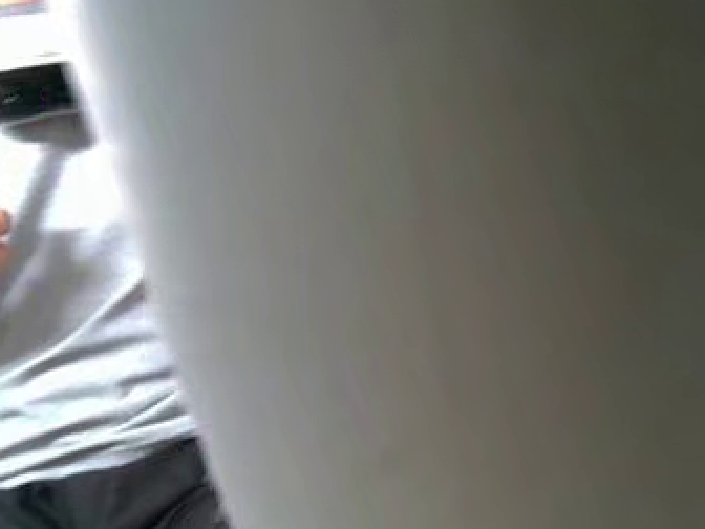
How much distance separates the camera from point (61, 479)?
The depth is 97.5cm.
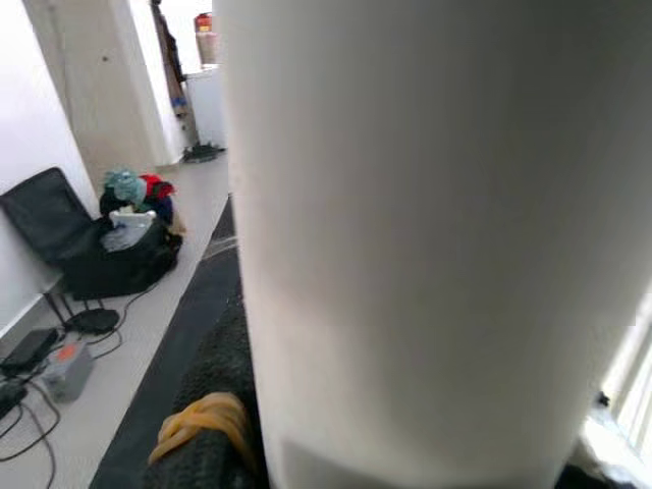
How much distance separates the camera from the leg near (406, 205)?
The depth is 5.1cm.
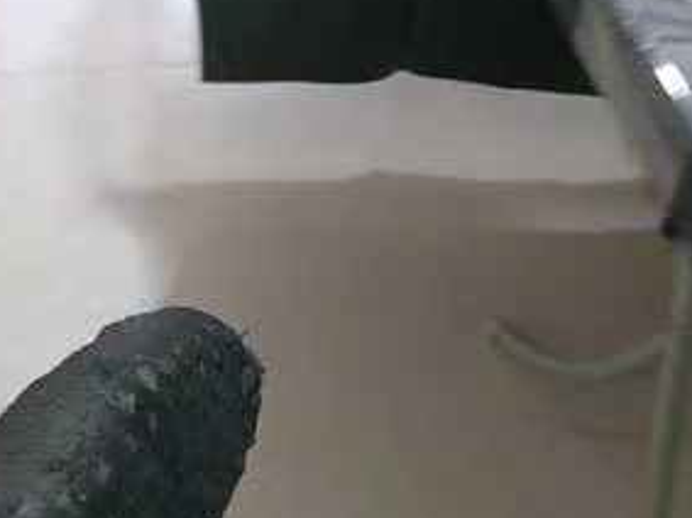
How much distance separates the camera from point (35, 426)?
The depth is 7.4cm.
